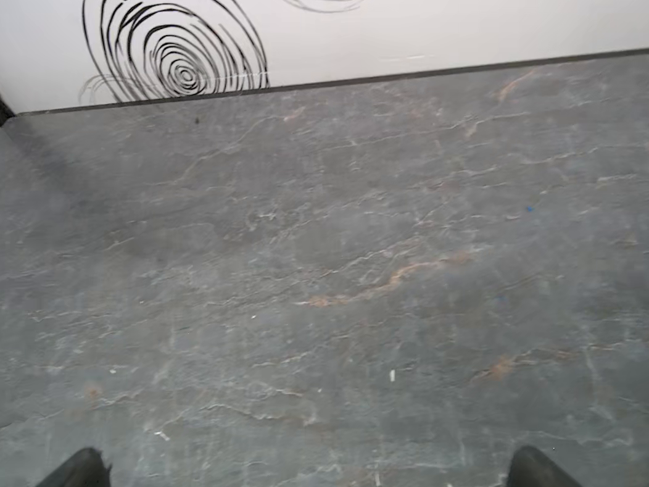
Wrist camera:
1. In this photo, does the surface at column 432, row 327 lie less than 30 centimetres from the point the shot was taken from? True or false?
False.
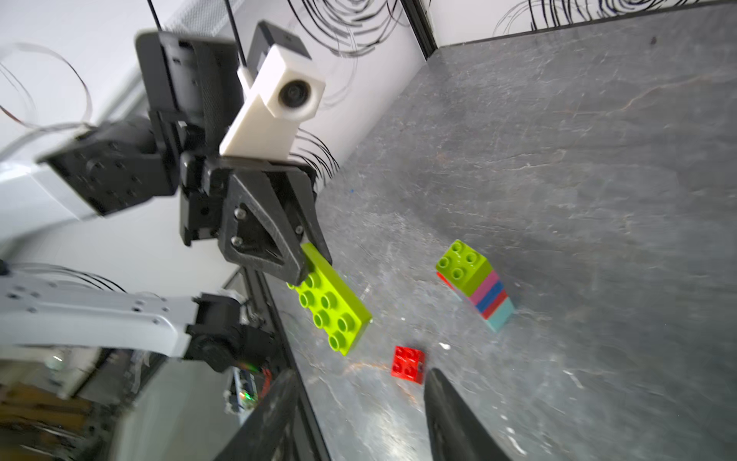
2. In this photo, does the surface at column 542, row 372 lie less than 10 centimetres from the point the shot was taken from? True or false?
False.
